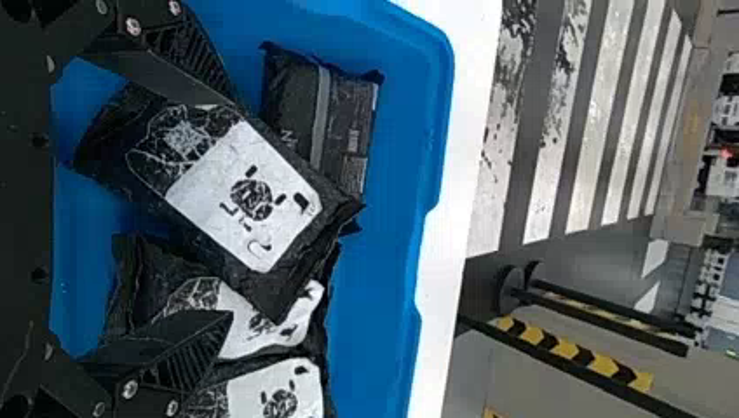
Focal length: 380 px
The longest measurement of the black packet @ [196, 161] is around fourteen centimetres.
To grasp the black packet @ [196, 161], the gripper must open about seven centimetres.
The range from the camera to the black packet @ [196, 161] is nineteen centimetres.
